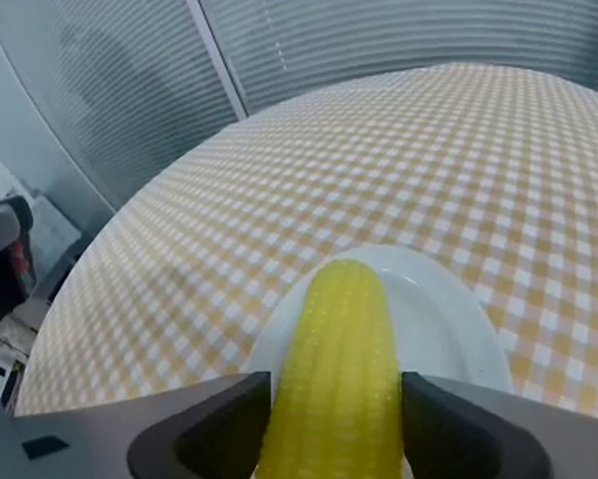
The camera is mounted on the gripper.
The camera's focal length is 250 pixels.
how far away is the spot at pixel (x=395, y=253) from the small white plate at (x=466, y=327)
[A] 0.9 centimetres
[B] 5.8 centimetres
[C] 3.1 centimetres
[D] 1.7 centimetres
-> B
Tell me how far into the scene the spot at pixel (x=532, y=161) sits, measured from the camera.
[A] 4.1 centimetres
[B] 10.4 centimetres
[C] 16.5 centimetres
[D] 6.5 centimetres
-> C
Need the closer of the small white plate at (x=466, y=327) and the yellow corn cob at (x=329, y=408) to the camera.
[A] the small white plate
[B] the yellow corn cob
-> B
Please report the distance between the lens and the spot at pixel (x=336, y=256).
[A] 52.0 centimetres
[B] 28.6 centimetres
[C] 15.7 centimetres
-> C
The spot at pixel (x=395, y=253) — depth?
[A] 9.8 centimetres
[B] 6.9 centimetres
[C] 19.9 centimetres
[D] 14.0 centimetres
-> D
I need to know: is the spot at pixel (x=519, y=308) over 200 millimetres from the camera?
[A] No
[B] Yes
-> A
